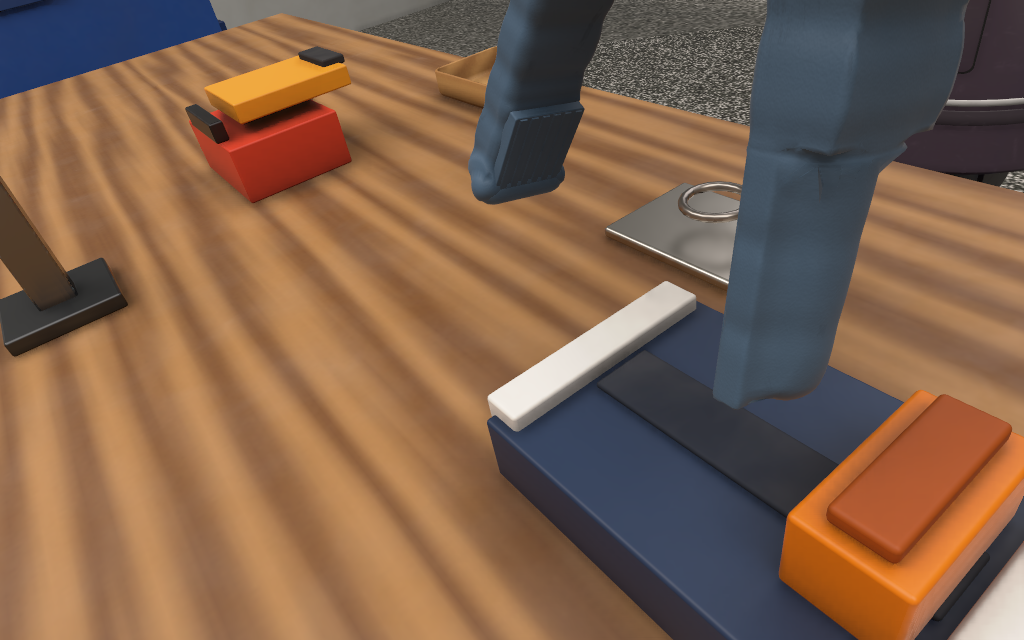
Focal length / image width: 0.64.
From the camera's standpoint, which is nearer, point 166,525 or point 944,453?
point 944,453

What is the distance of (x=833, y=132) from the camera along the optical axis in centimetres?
12.9

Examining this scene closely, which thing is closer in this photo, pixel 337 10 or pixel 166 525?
pixel 166 525

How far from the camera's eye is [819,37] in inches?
4.98

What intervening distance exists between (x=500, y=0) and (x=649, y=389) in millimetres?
5288

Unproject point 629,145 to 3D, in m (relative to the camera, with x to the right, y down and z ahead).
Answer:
(0.098, -0.145, 0.550)

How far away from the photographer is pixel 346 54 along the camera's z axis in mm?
943

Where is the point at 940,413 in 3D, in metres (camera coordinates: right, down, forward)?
(0.125, 0.027, 0.193)

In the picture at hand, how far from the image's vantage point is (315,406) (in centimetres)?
35.4

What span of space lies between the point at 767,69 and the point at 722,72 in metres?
3.237

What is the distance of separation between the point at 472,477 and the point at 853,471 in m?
0.161

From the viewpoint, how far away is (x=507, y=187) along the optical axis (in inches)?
10.23

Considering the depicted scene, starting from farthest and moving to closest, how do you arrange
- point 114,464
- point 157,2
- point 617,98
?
1. point 157,2
2. point 617,98
3. point 114,464

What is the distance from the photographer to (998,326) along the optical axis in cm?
32.0

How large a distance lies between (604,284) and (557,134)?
0.163 m

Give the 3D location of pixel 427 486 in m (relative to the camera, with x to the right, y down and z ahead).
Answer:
(-0.038, 0.075, 0.299)

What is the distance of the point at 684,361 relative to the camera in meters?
0.286

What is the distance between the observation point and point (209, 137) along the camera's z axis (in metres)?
0.578

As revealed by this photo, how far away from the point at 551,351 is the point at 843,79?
0.808ft

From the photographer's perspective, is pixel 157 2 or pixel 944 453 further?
pixel 157 2

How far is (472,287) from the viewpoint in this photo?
0.421 meters

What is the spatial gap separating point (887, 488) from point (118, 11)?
1.671 meters

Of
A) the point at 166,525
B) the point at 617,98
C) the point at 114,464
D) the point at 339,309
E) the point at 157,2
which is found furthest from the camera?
the point at 157,2
